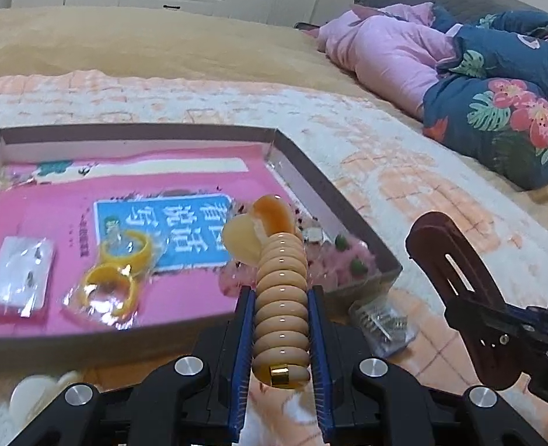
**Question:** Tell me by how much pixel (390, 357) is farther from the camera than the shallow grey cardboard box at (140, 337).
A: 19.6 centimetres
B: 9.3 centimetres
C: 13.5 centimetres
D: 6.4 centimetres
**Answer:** D

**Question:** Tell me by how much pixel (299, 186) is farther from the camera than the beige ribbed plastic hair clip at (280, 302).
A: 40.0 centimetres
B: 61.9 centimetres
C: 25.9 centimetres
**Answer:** C

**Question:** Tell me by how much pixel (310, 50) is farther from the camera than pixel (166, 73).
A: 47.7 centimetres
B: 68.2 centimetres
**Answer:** B

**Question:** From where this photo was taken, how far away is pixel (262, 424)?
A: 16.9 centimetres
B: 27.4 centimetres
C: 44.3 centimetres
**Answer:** A

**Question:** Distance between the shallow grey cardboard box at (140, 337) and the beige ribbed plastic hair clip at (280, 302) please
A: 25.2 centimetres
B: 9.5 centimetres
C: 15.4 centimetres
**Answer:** B

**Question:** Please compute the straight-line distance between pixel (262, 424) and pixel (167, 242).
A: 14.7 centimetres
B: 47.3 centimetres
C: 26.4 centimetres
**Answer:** A

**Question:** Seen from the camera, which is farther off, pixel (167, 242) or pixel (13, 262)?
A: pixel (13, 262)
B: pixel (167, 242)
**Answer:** B

